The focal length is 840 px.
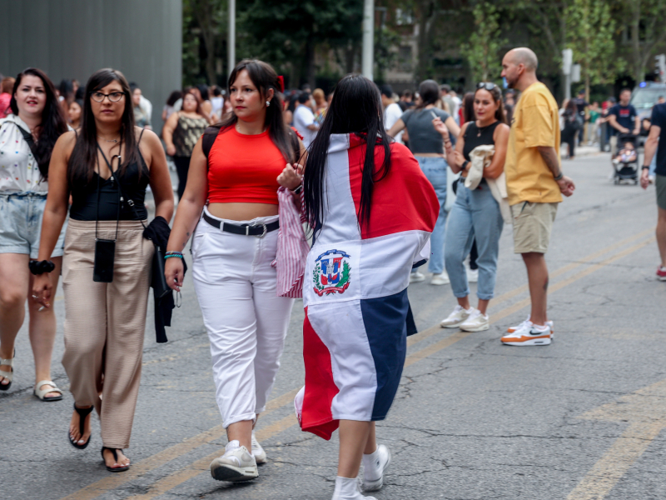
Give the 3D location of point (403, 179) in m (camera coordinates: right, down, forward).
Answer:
(0.28, -0.28, 3.32)

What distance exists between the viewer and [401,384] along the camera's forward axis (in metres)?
5.32

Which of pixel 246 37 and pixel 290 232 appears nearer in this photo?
pixel 290 232

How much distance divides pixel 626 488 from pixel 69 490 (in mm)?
2452

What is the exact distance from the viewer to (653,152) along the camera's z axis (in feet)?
27.1

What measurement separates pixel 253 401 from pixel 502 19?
5064cm

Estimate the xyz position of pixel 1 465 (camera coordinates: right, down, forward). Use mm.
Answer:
(-1569, 1018, 3980)

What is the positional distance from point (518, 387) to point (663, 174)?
4057 millimetres

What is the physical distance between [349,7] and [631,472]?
42073mm

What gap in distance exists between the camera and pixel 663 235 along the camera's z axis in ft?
27.9

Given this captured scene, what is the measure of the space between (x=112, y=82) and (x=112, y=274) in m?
0.90

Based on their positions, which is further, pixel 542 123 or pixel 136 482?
pixel 542 123

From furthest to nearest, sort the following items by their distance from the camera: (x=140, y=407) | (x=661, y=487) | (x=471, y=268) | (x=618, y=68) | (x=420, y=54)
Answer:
(x=420, y=54) > (x=618, y=68) > (x=471, y=268) > (x=140, y=407) > (x=661, y=487)

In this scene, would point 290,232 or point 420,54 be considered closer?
point 290,232

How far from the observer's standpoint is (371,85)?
3320mm

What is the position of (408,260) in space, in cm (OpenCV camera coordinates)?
(30, 4, 335)

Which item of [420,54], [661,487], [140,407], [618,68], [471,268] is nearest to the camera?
[661,487]

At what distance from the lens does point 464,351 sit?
6.08 m

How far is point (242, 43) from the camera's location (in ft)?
160

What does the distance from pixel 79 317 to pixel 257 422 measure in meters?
1.24

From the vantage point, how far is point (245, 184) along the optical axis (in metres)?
3.84

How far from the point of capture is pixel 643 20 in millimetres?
49125

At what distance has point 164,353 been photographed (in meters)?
6.00
